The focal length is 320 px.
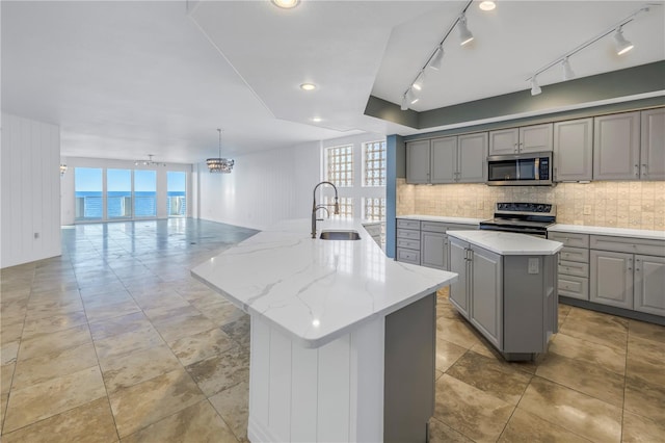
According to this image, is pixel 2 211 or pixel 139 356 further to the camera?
pixel 2 211

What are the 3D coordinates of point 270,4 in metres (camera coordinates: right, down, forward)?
(-0.34, -1.21, 1.77)

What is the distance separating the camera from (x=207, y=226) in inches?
451

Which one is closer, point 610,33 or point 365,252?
point 365,252

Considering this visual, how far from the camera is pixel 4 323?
314 centimetres

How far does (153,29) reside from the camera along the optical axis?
2645mm

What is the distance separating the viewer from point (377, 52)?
92.0 inches

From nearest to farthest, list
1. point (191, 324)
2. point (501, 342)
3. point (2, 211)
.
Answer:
point (501, 342)
point (191, 324)
point (2, 211)

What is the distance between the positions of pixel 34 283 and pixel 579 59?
7277mm

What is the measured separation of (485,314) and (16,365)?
12.3ft

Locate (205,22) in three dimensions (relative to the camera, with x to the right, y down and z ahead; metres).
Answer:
(-0.77, -1.20, 1.91)

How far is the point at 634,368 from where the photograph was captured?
241cm

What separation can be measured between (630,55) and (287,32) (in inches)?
134

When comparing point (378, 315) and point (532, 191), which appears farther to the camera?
point (532, 191)

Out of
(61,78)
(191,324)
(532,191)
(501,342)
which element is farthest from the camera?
(532,191)

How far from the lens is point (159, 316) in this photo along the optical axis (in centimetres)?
337

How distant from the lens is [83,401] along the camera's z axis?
2.01m

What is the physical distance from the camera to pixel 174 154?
1067cm

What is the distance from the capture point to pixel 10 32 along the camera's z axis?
8.89 ft

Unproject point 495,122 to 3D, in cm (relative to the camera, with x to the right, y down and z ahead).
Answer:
(236, -144, 459)

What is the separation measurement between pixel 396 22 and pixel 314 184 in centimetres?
623

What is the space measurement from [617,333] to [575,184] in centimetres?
198

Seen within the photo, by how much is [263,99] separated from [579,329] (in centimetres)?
409
